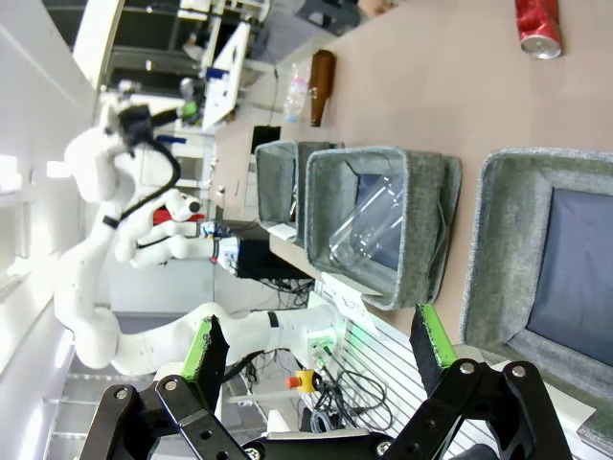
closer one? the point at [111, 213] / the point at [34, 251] the point at [111, 213]
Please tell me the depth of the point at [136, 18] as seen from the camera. 4.71 metres
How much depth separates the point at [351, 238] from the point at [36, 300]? 2.18 metres
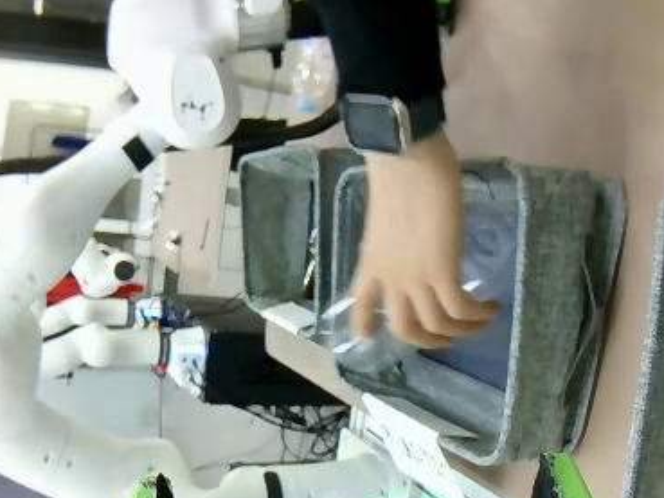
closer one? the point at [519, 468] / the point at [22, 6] the point at [519, 468]
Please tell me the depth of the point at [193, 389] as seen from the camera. 1.98 metres
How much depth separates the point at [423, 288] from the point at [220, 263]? 1.82 metres
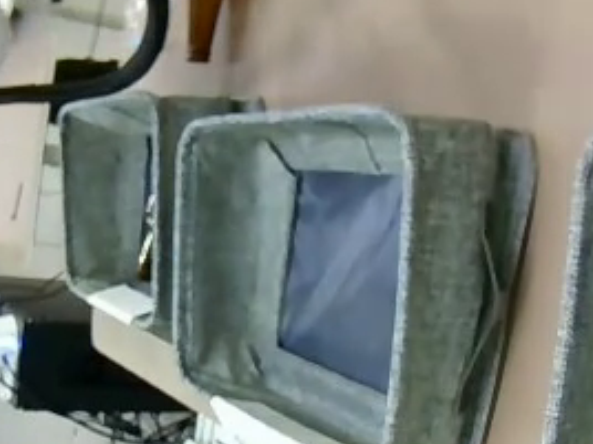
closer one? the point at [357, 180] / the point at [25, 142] the point at [357, 180]
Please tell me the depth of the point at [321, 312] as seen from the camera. 0.64 metres
